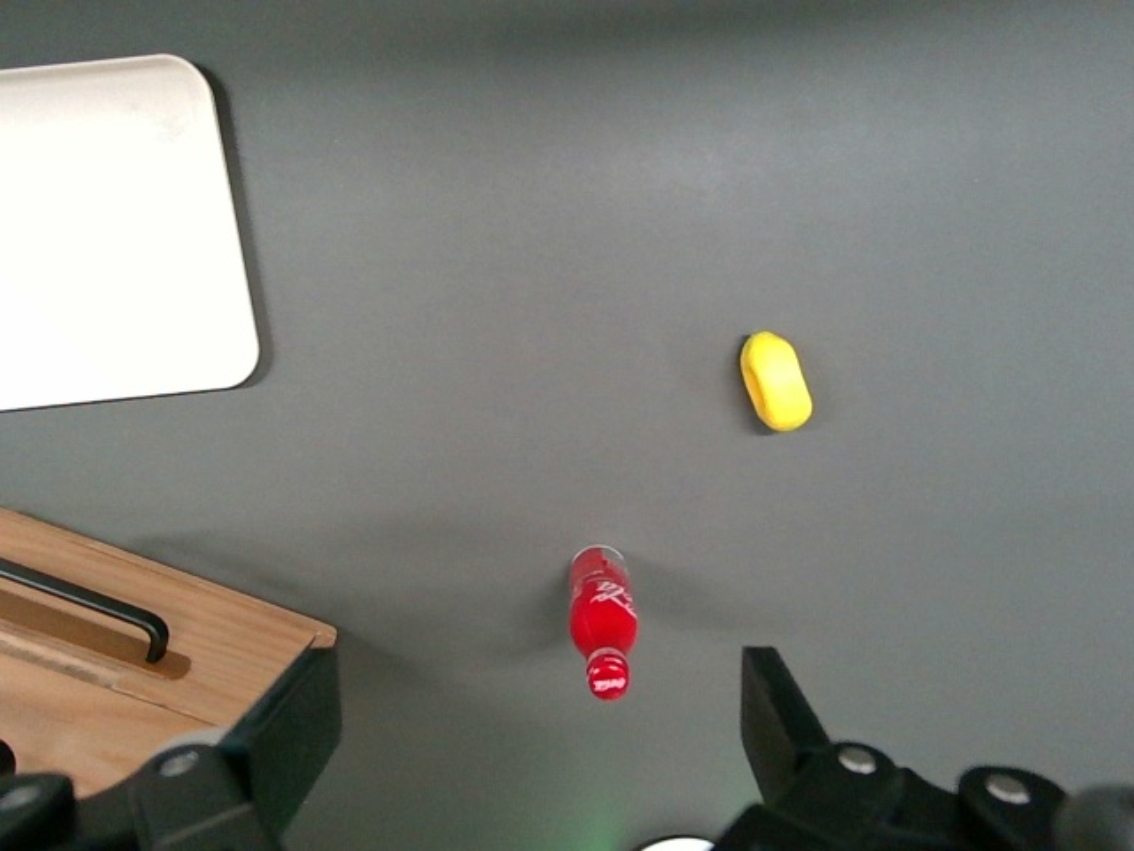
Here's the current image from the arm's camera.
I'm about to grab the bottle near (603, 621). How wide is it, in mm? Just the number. 53
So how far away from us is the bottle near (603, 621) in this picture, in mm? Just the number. 508
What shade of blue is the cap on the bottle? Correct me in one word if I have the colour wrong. Red
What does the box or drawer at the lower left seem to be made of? It seems to be made of wood.
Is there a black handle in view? Yes, there is.
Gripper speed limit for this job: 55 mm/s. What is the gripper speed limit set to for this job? 55 mm/s
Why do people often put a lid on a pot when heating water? A lid keeps the heat in, so the water boils sooner.
